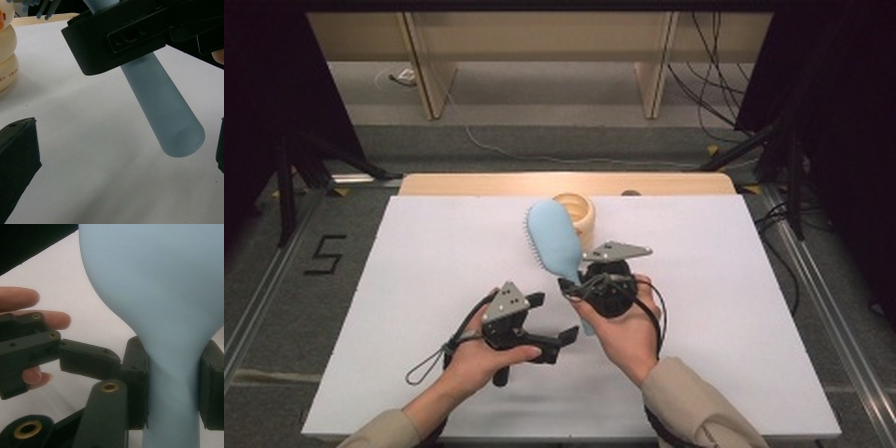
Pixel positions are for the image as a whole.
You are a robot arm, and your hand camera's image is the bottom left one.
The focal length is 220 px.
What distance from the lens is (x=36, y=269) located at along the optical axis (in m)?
0.40

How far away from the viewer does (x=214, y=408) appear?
7.1 centimetres

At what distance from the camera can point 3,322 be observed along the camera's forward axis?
15.0cm

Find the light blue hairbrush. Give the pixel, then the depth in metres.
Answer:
(177, 292), 0.072 metres

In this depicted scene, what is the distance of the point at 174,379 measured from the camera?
0.08 m

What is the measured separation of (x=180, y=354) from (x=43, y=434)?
0.169ft

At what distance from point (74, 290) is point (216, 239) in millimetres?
289

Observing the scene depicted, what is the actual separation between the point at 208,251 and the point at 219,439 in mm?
160

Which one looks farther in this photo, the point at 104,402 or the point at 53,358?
the point at 53,358

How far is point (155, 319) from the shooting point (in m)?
0.08

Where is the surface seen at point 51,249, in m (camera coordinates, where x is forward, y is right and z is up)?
(0.438, -0.112, 0.165)

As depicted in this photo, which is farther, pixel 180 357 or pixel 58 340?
pixel 58 340

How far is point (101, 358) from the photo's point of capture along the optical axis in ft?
0.46

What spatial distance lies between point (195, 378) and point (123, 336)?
0.583ft

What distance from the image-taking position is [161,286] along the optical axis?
0.07m

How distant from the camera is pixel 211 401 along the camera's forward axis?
0.07 m

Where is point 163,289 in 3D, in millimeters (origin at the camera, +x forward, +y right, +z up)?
(73, 18, 16)

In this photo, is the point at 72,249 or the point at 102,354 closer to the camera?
the point at 102,354
